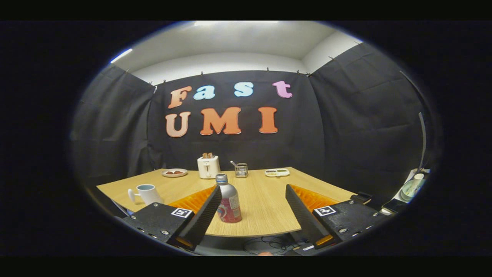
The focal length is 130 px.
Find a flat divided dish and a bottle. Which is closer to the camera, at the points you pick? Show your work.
Flat divided dish: at (277, 172), depth ≈ 80.0 cm
Bottle: at (228, 200), depth ≈ 25.5 cm
Depths: 25.5 < 80.0
Closer to the camera: bottle
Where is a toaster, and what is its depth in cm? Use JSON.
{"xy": [208, 166], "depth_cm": 75.2}
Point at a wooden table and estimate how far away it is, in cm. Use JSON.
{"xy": [265, 215], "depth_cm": 32.1}
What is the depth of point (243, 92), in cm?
100.4
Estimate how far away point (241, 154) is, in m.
1.012
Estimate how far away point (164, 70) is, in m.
1.019
